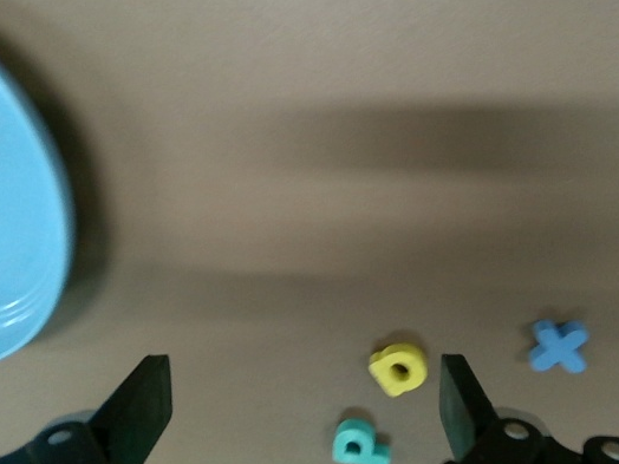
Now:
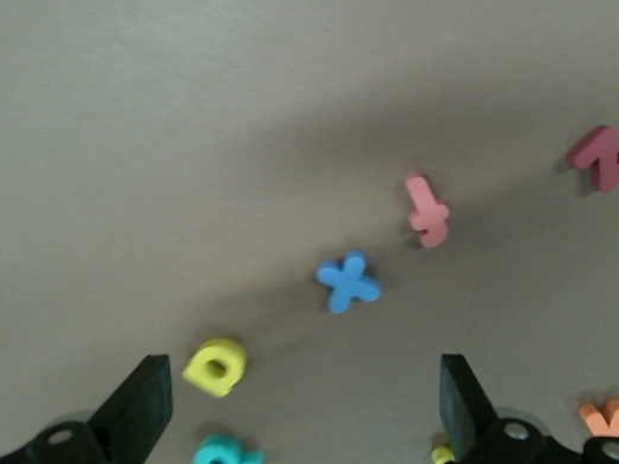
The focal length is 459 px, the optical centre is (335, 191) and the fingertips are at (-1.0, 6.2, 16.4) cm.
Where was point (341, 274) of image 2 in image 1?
[559, 341]
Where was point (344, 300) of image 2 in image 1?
[548, 362]
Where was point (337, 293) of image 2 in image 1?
[546, 354]
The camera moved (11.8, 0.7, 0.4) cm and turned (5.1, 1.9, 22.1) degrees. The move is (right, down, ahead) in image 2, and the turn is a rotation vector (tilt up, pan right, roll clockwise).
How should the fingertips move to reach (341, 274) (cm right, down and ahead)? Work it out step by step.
In image 1: (559, 341)
Lens distortion: small
Without the rotation = (559, 341) rotated by (-5.1, -1.9, -22.1) degrees = (594, 289)
Parallax in x = 594 - 341 = 253 px
Pixels from centre = 594 - 335 = 259 px
Depth = (focal length * move right - pixels from centre * move ahead) / parallax = (459 * 11.8 - 259 * 0.4) / 253 = (5416.2 - 103.6) / 253 = 5312.6 / 253 = 21.0 cm
Right of the camera = (x - centre x) * depth / focal length = (341 - 335) * 21.0 / 459 = 0.3 cm
Down from the camera = (y - centre y) * depth / focal length = (274 - 191) * 21.0 / 459 = 3.8 cm
Offset = (right, down, depth) - fingertips = (0.3, 3.8, 21.0) - (-1.0, 6.2, 16.4) = (1.3, -2.4, 4.6) cm
Between the fingers? no
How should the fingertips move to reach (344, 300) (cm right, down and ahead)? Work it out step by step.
In image 1: (548, 362)
Lens distortion: small
Without the rotation = (548, 362) rotated by (-5.1, -1.9, -22.1) degrees = (593, 313)
Parallax in x = 593 - 344 = 249 px
Pixels from centre = 593 - 335 = 258 px
Depth = (focal length * move right - pixels from centre * move ahead) / parallax = (459 * 11.8 - 258 * 0.4) / 249 = (5416.2 - 103.2) / 249 = 5313 / 249 = 21.3 cm
Right of the camera = (x - centre x) * depth / focal length = (344 - 335) * 21.3 / 459 = 0.4 cm
Down from the camera = (y - centre y) * depth / focal length = (300 - 191) * 21.3 / 459 = 5.1 cm
Offset = (right, down, depth) - fingertips = (0.4, 5.1, 21.3) - (-1.0, 6.2, 16.4) = (1.4, -1.1, 4.9) cm
Between the fingers? no
